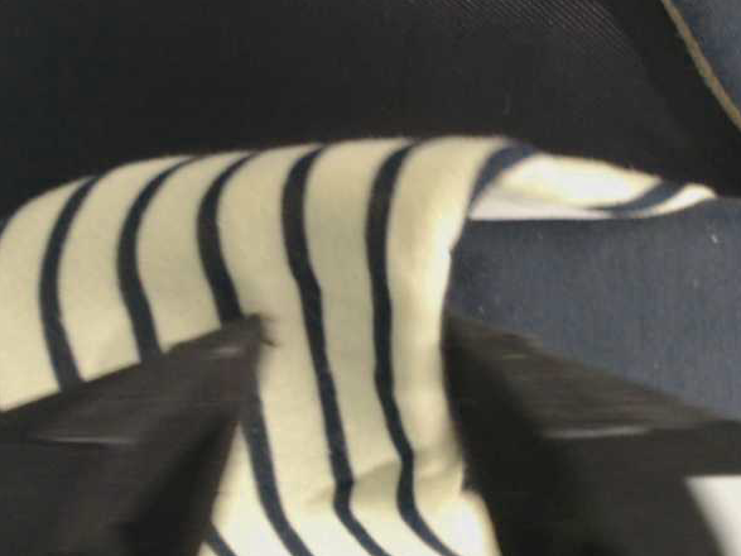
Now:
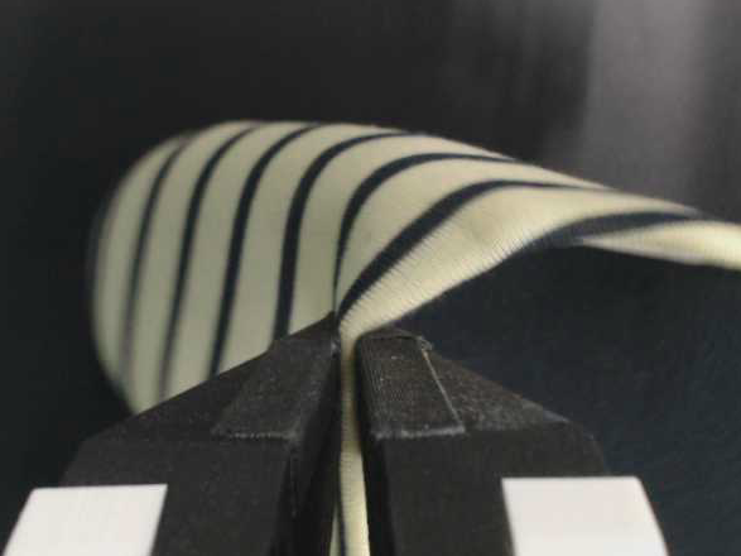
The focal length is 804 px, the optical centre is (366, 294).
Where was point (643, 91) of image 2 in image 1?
out of view
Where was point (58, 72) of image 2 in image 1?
out of view
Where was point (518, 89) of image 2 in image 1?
out of view
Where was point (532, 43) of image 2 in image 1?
out of view
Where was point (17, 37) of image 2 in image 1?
out of view
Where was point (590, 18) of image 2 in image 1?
out of view
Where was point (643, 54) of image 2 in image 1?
out of view
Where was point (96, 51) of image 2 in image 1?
out of view
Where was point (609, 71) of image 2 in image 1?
out of view
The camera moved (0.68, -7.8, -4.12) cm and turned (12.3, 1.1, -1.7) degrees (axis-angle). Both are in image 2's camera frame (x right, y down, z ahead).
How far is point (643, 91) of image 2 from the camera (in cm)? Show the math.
Same point in image 1: out of view, so can't triangulate
Estimated depth ≈ 24.8 cm
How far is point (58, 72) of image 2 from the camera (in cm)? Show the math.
Same point in image 1: out of view, so can't triangulate
Estimated depth ≈ 26.0 cm
